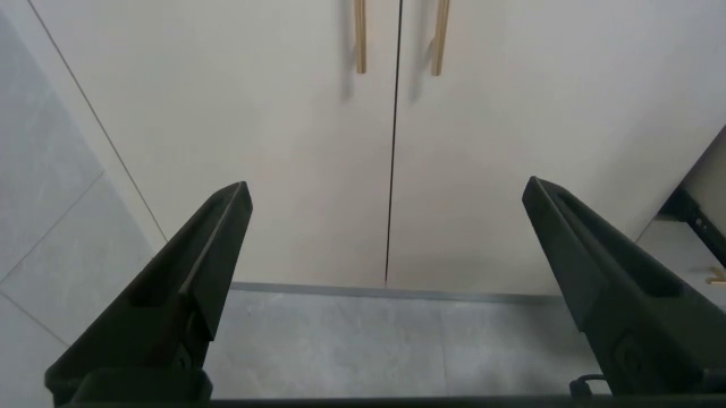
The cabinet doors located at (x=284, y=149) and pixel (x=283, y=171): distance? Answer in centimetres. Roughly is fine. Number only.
4

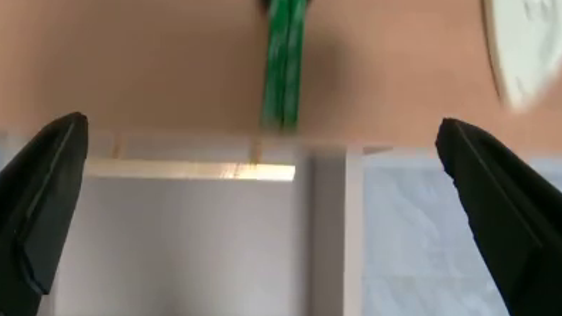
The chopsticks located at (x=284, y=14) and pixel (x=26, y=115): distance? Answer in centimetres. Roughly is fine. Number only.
12

